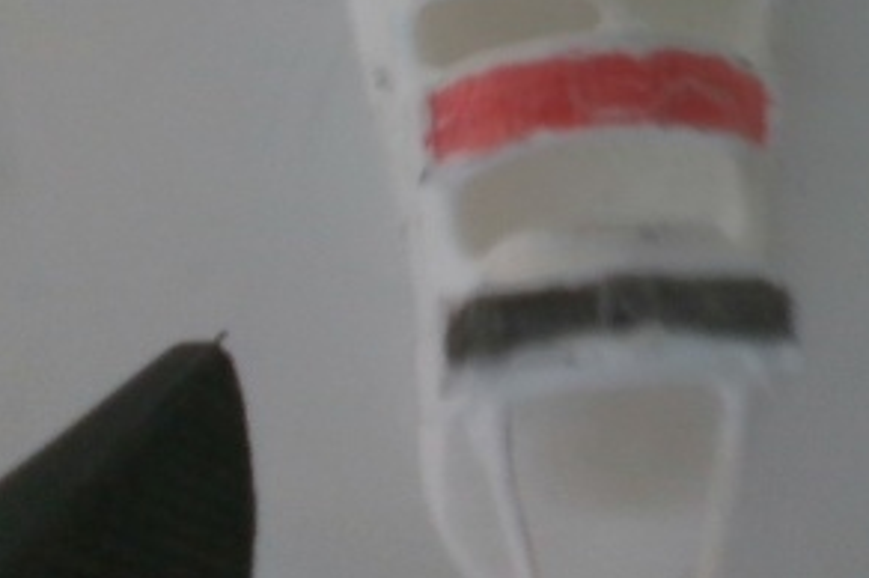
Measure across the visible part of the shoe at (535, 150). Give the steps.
True span ≈ 4.5 cm
Edge pixels: (391, 156), (772, 142)
Span in pixels = √((772 − 391)² + (156 − 142)²) = 381 px
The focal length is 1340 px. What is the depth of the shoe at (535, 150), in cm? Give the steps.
Distance from the camera = focal length × true span / span in pixels = 1340 × 4.5 / 381 = 15.8 cm
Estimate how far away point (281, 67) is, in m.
0.188
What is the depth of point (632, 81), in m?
0.148
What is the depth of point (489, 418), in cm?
15.5
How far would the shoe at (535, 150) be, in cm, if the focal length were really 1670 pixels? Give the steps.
Distance from the camera = focal length × true span / span in pixels = 1670 × 4.5 / 381 = 19.7 cm
